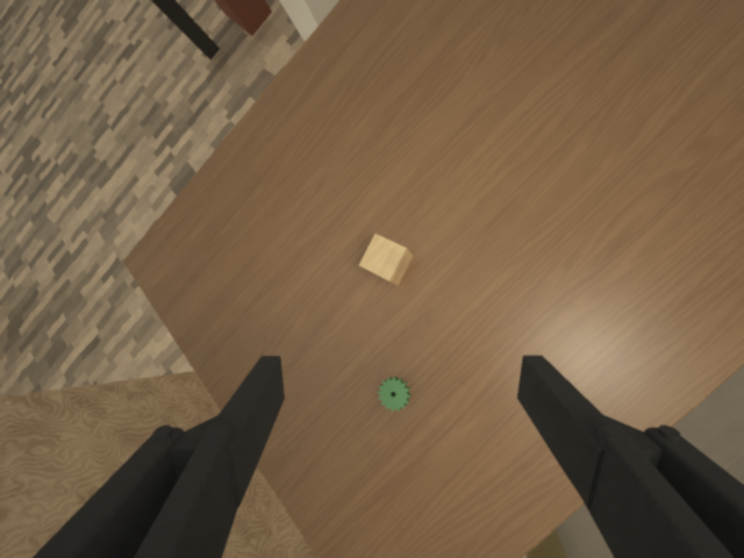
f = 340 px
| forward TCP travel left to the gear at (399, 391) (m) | 0.188 |
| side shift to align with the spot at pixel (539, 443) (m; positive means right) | +0.147 |
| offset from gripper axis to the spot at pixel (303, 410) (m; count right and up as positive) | -0.094, -0.186 |
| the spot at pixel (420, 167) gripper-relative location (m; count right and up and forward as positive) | +0.042, +0.088, +0.301 |
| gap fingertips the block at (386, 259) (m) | 0.226 |
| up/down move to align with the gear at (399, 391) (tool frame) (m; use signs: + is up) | -0.139 |
